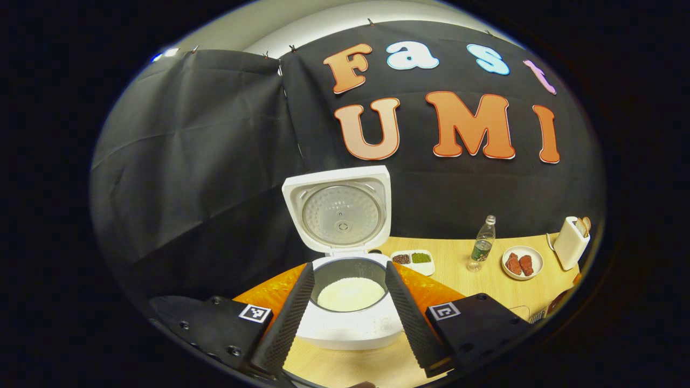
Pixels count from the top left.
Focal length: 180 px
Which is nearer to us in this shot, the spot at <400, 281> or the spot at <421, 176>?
The spot at <400, 281>
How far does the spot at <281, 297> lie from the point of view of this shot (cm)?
Approx. 8.6cm
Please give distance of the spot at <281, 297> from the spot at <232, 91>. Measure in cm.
Approx. 98.4cm
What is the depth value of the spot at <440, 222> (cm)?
Approx. 66.4cm
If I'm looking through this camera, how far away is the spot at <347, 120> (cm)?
Approx. 75.8cm
